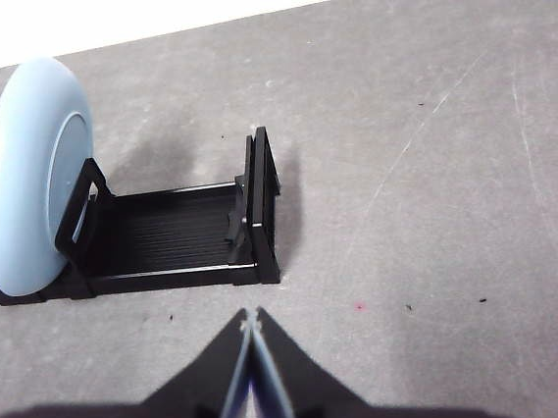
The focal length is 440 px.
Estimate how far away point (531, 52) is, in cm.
49.9
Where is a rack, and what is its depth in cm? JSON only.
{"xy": [176, 241], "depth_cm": 42.8}
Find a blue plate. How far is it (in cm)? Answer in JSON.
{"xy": [33, 177], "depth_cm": 29.8}
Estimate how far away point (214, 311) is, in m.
0.377
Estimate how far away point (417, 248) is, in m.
0.372
